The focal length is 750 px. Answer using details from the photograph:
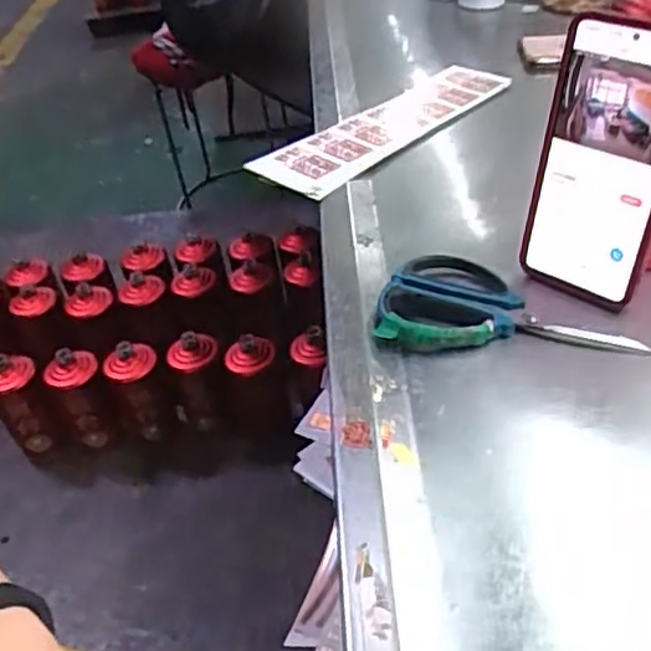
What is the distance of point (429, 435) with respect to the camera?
16.31 inches

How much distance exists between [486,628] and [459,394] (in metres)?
0.15

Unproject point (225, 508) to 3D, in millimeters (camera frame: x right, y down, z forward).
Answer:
(-147, 271, 1107)

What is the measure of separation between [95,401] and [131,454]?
9.9 centimetres

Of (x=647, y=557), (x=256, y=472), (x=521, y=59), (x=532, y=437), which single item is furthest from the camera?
(x=256, y=472)

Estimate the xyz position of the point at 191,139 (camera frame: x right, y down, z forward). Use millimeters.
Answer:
(-354, -493, 2023)

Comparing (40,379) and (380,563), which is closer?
(380,563)

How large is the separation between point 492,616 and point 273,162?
0.44m

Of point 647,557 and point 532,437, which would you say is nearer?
point 647,557

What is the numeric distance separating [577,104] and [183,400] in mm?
852

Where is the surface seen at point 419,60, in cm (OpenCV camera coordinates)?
(13.9, -39.3, 111.3)

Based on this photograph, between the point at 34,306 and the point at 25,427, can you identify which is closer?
the point at 25,427

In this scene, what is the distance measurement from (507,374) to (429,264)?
10.7 cm

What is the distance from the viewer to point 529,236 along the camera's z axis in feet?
1.64

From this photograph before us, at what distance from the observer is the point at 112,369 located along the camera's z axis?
112.9 centimetres

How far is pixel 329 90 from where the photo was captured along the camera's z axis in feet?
2.56

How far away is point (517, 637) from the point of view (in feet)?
1.04

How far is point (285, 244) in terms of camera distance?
1327mm

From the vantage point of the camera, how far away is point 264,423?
1.16m

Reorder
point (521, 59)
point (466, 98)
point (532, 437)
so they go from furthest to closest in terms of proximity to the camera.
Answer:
1. point (521, 59)
2. point (466, 98)
3. point (532, 437)

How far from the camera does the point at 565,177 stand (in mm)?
472

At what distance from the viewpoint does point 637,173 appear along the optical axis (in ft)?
1.44

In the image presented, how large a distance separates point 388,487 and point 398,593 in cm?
6.0
